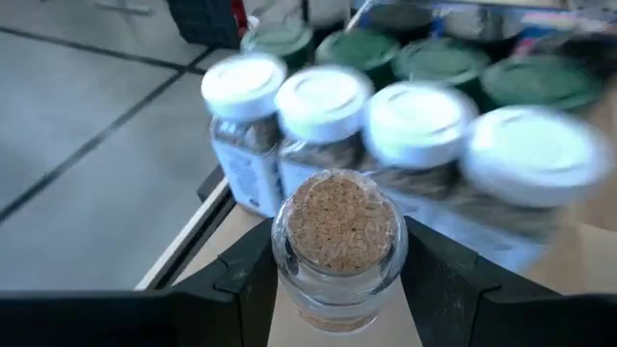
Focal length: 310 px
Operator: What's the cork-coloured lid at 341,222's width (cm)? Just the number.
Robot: 3.0
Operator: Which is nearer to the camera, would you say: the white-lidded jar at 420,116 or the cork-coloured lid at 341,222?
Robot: cork-coloured lid
